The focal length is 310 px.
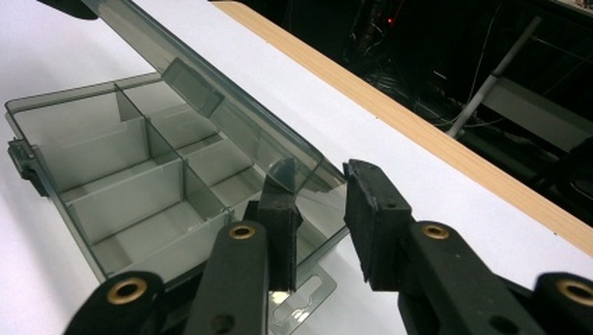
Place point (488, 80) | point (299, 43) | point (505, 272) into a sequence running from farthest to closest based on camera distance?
point (488, 80)
point (299, 43)
point (505, 272)

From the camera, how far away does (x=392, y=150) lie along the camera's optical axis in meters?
0.32

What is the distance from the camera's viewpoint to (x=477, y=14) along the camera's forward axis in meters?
1.44

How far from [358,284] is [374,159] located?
0.13 m

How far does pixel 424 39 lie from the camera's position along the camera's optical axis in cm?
160.8

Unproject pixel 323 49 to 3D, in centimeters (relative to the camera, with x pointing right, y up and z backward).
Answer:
(14.3, 60.5, -155.9)

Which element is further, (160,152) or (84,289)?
(160,152)

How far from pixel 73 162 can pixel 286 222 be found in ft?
0.59

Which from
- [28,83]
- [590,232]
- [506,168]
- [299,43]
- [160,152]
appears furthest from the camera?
[506,168]

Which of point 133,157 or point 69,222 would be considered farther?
point 133,157

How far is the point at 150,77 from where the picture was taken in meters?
0.24

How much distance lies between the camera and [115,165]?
8.43 inches

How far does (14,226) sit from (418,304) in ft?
0.72

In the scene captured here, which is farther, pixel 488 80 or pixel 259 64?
pixel 488 80

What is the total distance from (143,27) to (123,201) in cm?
9.6

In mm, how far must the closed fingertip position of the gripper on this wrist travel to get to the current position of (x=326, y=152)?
179

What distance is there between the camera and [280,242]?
76 millimetres

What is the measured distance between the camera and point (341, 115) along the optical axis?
1.118 feet

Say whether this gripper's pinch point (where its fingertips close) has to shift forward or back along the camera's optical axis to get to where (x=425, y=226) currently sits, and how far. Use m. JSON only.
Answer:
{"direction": "back", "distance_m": 0.040}

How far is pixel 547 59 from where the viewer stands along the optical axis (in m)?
1.36

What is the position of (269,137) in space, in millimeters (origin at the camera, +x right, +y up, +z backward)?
(-9, 10, -107)

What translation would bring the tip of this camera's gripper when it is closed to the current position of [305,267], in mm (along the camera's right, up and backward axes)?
(-4, -46, -47)

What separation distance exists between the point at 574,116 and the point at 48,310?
1.70 meters

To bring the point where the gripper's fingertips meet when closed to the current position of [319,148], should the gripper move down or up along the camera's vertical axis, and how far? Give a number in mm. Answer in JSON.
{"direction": "up", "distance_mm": 24}

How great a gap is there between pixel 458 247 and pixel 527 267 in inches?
9.51

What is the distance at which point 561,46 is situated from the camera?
128.9cm

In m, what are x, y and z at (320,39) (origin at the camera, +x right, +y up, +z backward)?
(0.126, 0.643, -1.530)
